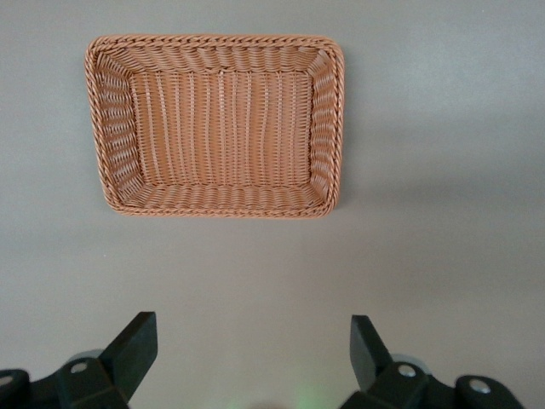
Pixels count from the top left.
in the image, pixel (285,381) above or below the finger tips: below
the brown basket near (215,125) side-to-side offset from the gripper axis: 8.3 cm to the left
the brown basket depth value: 50.7 cm
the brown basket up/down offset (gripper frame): 15.8 cm up
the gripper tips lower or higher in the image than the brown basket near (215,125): lower
